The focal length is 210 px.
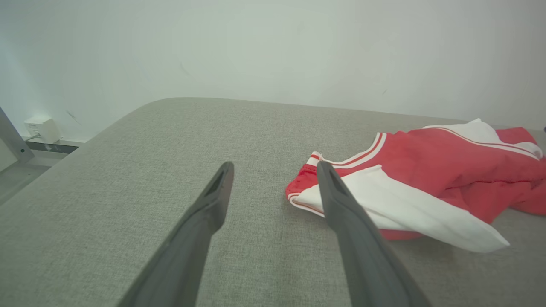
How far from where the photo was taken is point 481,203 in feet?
0.655

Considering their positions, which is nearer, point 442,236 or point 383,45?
point 442,236

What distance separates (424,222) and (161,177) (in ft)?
0.870

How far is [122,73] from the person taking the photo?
61.1 cm

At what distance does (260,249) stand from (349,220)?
0.122 m

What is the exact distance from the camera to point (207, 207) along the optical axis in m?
0.077

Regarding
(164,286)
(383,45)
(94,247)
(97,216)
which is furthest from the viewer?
(383,45)

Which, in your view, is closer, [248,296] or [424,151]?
[248,296]

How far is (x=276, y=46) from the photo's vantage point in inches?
21.30

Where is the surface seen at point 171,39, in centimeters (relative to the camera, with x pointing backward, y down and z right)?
(-55.0, -33.7, -28.0)

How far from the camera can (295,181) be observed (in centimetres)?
22.2

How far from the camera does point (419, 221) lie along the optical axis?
0.531 ft

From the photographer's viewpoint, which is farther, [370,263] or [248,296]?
[248,296]

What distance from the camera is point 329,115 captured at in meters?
0.393

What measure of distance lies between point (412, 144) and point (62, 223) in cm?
41.1

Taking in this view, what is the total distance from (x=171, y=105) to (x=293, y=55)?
339mm

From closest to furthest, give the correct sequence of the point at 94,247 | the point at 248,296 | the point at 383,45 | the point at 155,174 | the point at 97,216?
1. the point at 248,296
2. the point at 94,247
3. the point at 97,216
4. the point at 155,174
5. the point at 383,45

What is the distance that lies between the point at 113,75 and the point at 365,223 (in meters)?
0.814

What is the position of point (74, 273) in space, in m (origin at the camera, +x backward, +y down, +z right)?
(-0.157, 0.091, -0.162)

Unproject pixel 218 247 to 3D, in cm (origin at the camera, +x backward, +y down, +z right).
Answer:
(-17.7, 7.4, -4.8)

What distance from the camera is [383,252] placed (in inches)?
2.47

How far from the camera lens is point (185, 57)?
22.58 inches

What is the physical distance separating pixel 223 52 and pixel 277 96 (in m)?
0.190
